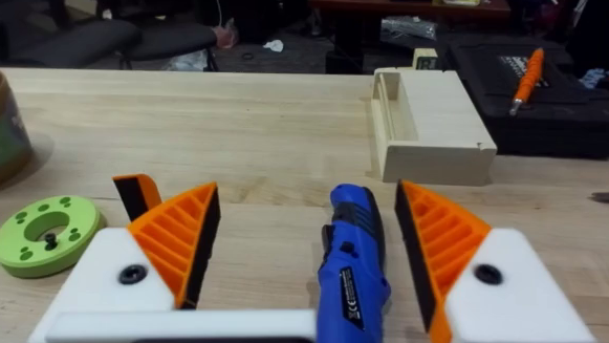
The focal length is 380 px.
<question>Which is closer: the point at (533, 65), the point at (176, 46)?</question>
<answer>The point at (533, 65).</answer>
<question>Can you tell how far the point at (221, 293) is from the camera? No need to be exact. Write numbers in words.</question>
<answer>Thirteen inches.</answer>
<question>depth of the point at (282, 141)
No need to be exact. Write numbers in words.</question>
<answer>Nineteen inches.</answer>
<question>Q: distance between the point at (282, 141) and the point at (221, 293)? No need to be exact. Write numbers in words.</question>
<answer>Nine inches.</answer>
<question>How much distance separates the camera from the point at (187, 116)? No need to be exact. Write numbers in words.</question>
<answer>Twenty-one inches.</answer>
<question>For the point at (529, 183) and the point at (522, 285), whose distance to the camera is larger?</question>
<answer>The point at (529, 183).</answer>
